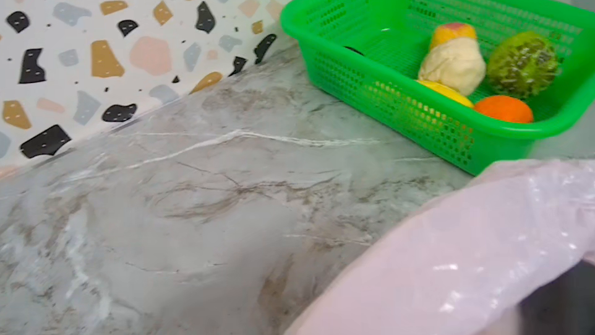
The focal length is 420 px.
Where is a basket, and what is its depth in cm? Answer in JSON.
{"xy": [543, 131], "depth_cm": 36.1}
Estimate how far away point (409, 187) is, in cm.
45.6
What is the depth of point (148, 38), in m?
0.570
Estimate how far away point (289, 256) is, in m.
0.406
